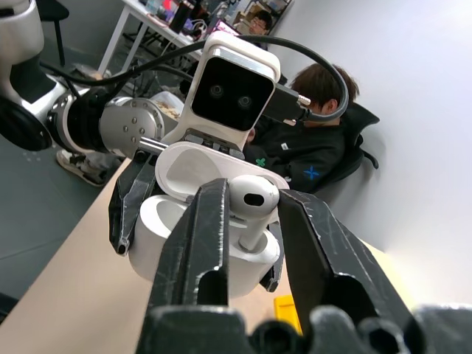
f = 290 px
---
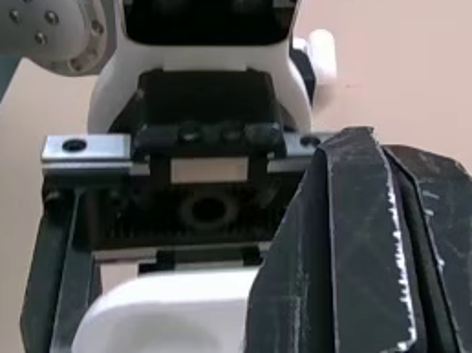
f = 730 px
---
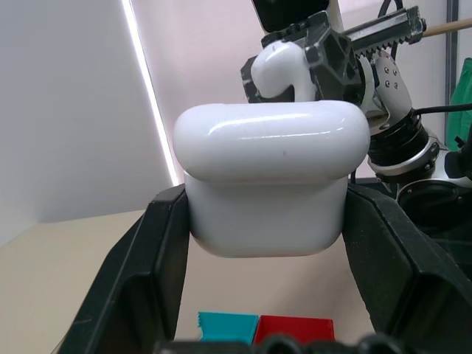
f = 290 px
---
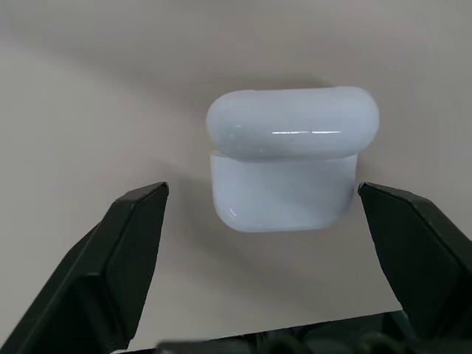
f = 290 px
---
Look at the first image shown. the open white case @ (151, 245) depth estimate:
9 cm
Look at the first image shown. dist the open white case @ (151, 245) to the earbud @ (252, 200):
4 cm
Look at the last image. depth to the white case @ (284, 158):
8 cm
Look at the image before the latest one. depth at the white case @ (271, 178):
7 cm
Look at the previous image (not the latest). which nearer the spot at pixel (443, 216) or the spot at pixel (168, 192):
The spot at pixel (168, 192)
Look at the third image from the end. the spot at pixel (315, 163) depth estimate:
8 cm
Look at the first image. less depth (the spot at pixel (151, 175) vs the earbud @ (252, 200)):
The earbud @ (252, 200)
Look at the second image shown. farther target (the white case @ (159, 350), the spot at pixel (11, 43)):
The spot at pixel (11, 43)
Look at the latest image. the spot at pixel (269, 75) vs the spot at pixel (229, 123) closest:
The spot at pixel (229, 123)
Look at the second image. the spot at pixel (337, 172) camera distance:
8 cm
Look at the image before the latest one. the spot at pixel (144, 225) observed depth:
7 cm
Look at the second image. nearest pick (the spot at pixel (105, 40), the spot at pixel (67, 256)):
The spot at pixel (67, 256)
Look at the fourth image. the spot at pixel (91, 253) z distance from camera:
6 cm
